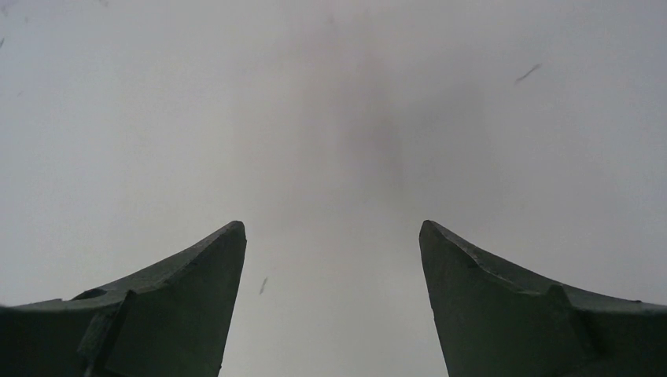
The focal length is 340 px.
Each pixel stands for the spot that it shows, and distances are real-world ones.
Input: Can you estimate how far pixel <447, 111> is from pixel <116, 150>?
Output: Just about 33cm.
Input: How far would I have to move to get from pixel <518, 252> to pixel <337, 287> in a straight line?
Output: It comes to 12cm.
Input: Pixel <447, 111> is how far from the camera?
Output: Somewhere near 26cm.
Input: How big is the depth gap between pixel <290, 78> and pixel <344, 232>?
Output: 5cm, approximately.
Input: Give me the range from the camera to pixel <116, 150>.
Output: Maybe 35cm.
Input: Where along the depth axis is pixel <520, 176>, counting from the camera?
Output: The depth is 23cm.
